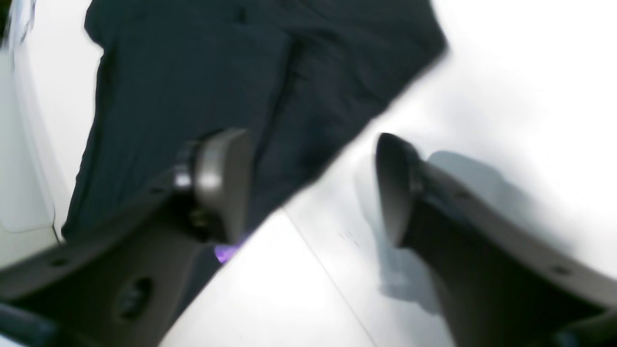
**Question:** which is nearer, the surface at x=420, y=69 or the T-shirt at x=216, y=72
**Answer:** The surface at x=420, y=69.

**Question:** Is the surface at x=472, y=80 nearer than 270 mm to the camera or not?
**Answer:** Yep

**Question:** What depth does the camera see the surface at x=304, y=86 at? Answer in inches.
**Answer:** 8.3 in.

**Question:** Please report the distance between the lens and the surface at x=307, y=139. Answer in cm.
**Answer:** Roughly 21.2 cm from the viewpoint.

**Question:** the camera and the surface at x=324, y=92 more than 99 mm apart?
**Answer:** Yep

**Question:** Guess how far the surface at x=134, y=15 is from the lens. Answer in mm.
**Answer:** 342 mm.

